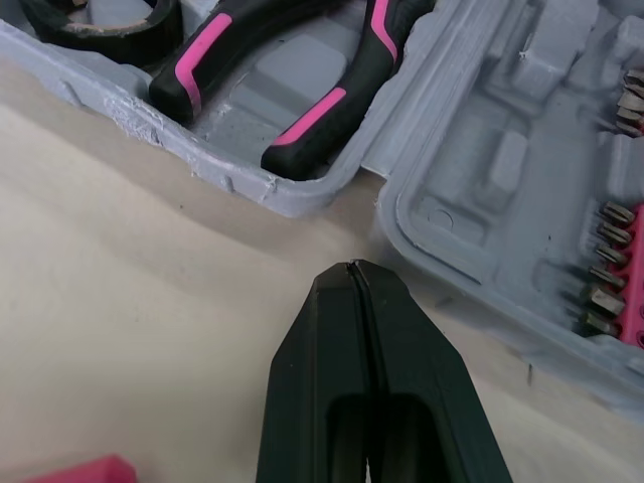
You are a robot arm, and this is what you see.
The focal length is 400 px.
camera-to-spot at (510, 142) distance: 12.2 cm
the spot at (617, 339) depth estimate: 9.8 cm
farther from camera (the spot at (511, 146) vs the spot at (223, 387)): the spot at (511, 146)
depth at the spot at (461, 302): 9.4 cm
